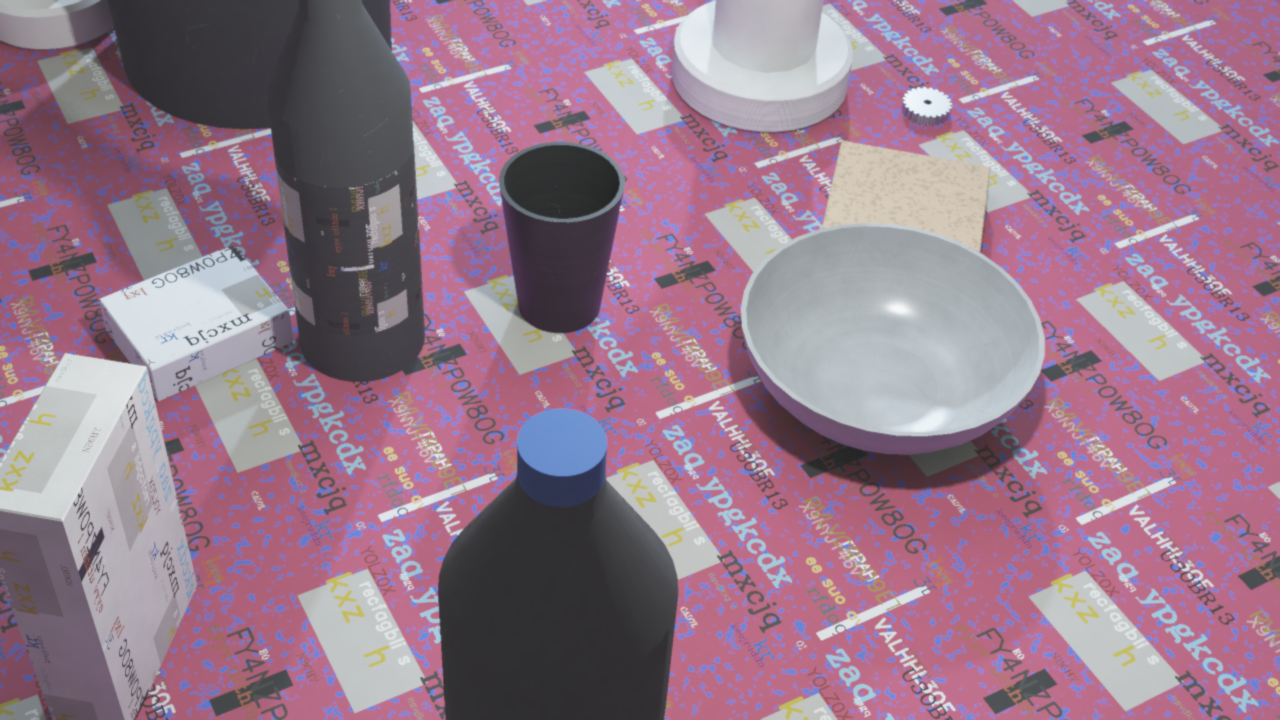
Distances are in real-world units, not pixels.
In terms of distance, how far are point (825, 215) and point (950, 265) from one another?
0.096 m

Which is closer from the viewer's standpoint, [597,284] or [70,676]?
[70,676]

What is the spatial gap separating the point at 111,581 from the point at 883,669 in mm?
389

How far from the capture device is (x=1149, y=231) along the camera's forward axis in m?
1.127

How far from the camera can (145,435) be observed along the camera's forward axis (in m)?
0.776

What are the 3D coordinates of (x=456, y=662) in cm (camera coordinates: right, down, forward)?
(-6.6, 10.9, 60.0)

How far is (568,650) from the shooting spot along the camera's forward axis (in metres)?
0.574

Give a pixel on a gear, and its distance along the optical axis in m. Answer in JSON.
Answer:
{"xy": [926, 106], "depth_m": 1.199}

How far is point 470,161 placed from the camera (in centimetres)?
114.3

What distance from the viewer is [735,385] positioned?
1.006 metres

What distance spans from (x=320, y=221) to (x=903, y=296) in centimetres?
36.8

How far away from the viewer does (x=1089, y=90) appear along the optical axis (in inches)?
48.71

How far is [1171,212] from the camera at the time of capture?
114.2 centimetres

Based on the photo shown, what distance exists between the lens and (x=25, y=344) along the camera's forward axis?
1001 millimetres

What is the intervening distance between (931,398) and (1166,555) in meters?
0.163

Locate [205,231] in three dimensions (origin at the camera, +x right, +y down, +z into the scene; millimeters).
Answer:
(-282, -83, 1079)

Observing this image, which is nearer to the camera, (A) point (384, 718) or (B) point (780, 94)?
(A) point (384, 718)

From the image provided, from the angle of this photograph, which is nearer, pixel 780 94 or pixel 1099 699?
pixel 1099 699
